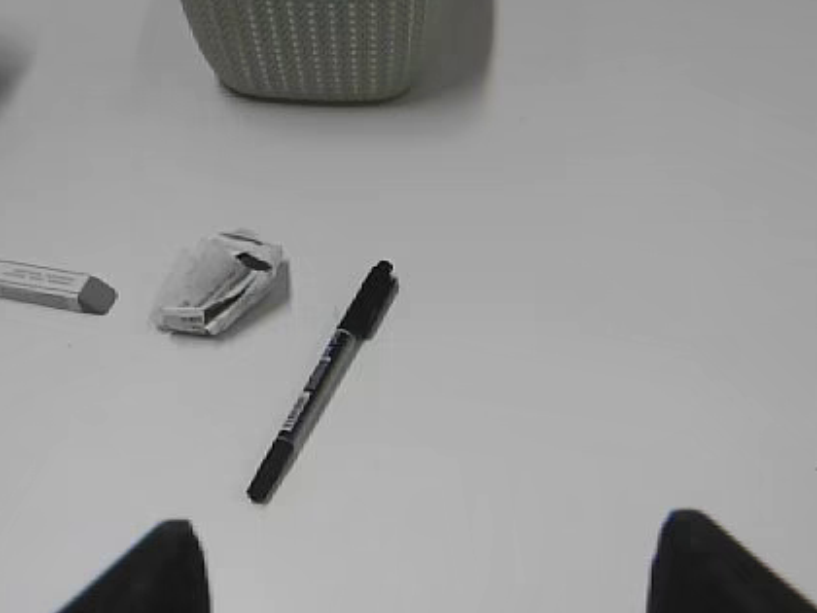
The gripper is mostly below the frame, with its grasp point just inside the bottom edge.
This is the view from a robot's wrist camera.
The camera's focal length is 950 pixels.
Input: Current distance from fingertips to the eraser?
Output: 383mm
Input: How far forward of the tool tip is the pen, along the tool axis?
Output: 286mm
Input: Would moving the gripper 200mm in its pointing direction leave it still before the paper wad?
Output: Yes
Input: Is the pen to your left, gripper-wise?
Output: Yes
